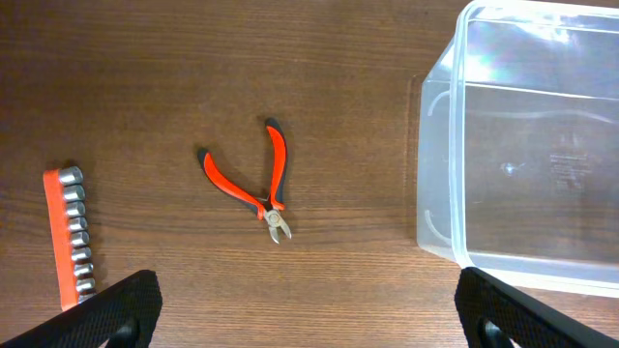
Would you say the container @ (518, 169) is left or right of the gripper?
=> right
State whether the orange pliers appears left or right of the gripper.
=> left
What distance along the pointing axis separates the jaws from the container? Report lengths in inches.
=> about 7.7 in
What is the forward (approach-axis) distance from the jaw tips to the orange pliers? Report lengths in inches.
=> about 6.3 in
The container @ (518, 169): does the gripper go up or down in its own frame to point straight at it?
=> down
